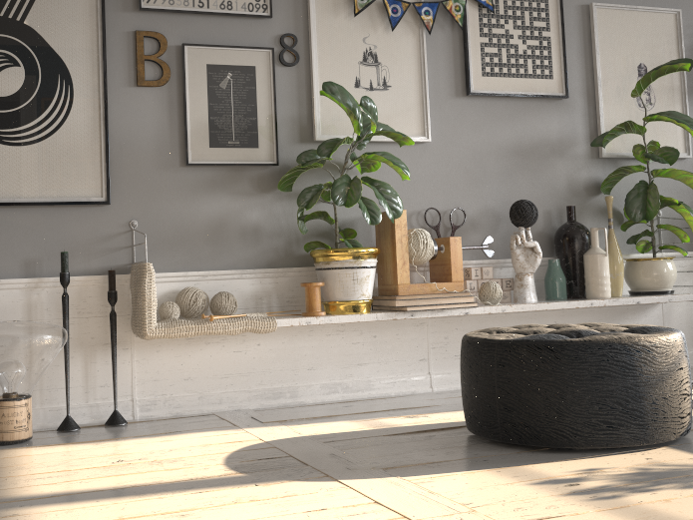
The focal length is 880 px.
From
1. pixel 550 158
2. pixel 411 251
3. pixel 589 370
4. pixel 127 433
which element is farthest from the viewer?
pixel 550 158

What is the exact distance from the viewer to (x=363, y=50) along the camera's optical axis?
4.06 metres

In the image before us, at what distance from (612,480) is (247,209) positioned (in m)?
2.01

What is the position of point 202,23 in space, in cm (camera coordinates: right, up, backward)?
(-63, 103, -378)

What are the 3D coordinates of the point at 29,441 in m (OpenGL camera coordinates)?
(-1.15, -0.66, -3.18)

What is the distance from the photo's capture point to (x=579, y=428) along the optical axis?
269 cm

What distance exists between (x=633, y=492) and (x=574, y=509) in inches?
8.8

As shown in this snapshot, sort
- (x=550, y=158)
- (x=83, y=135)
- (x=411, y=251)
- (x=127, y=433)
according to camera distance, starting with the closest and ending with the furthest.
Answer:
(x=127, y=433) → (x=83, y=135) → (x=411, y=251) → (x=550, y=158)

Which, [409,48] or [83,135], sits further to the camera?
[409,48]

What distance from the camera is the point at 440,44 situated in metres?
4.24

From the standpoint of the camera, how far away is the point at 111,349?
141 inches

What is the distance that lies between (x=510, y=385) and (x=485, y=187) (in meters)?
1.71

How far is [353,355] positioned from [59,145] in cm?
158

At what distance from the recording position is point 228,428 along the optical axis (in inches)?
131

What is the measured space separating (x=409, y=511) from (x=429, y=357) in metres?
2.06

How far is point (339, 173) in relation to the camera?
402 cm

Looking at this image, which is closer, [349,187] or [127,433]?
[127,433]

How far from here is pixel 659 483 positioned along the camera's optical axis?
2.32 m

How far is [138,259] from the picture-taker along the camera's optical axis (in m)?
3.64

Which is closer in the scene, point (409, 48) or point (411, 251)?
point (411, 251)

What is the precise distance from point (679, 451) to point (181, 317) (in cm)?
198

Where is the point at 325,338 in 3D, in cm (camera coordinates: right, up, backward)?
(-10, -35, -396)

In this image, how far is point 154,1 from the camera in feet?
12.1
